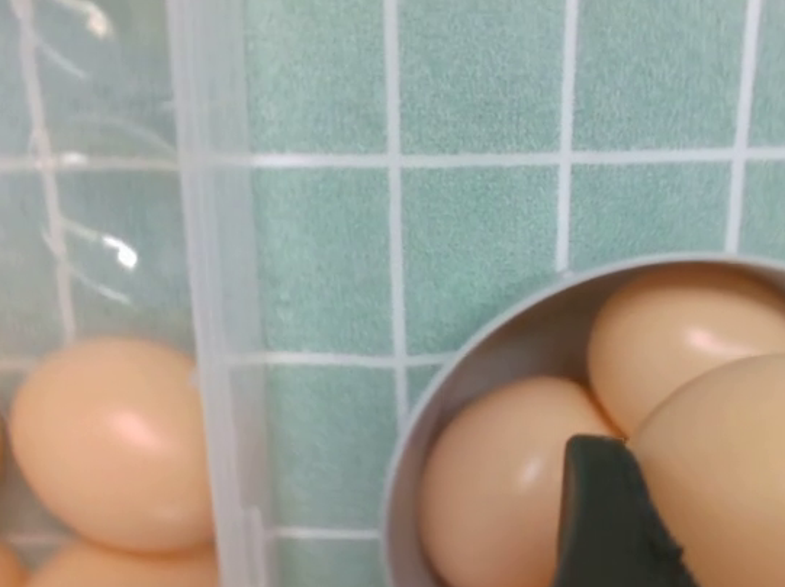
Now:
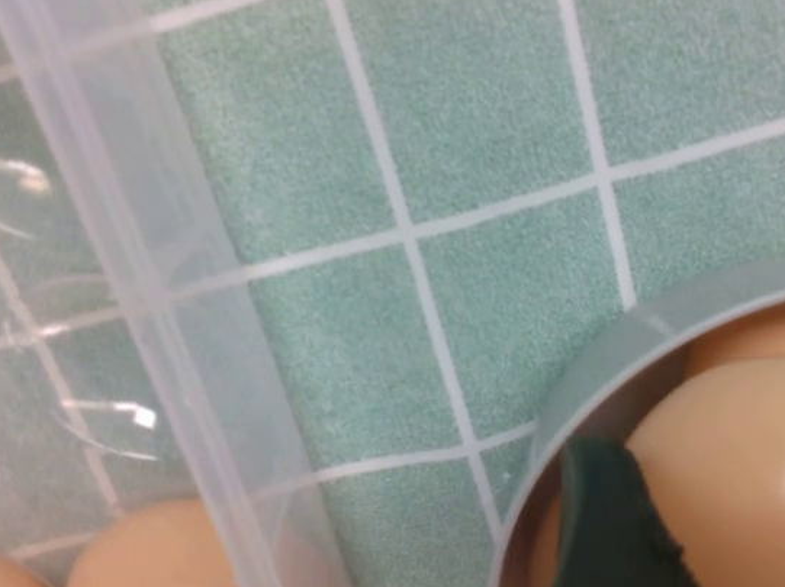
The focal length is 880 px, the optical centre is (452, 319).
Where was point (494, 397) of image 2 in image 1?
[429, 322]
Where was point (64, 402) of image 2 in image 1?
[54, 225]
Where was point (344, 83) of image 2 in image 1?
[377, 21]
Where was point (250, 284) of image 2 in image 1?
[251, 170]
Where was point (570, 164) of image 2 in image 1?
[542, 139]
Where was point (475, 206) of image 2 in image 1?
[456, 153]
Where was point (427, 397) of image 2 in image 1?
[372, 308]
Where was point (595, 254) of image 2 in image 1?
[543, 220]
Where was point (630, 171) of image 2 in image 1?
[588, 159]
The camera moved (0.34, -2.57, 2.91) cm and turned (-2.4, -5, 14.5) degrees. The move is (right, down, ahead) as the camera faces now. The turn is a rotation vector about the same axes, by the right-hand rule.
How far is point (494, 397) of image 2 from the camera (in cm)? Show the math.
In image 1: (429, 322)
Lens distortion: small
With the camera's turn undone = (429, 322) rotated by (2.4, 5, -14.5) degrees = (502, 281)
Disparity in y = 281 - 397 = -116 px
Pixels from centre = 281 - 319 = -38 px
Depth = (focal length * move down - pixels from centre * move ahead) / disparity = (880 * (-2.57) - (-38) * 2.91) / (-116) = (-2261.6 - (-110.58)) / (-116) = -2151.02 / (-116) = 18.5 cm
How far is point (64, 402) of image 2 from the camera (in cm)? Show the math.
In image 1: (54, 225)
Lens distortion: small
With the camera's turn undone = (54, 225) rotated by (2.4, 5, -14.5) degrees = (127, 282)
Disparity in y = 282 - 402 = -120 px
Pixels from centre = 282 - 319 = -37 px
Depth = (focal length * move down - pixels from centre * move ahead) / disparity = (880 * (-2.57) - (-37) * 2.91) / (-120) = (-2261.6 - (-107.67)) / (-120) = -2153.93 / (-120) = 17.9 cm
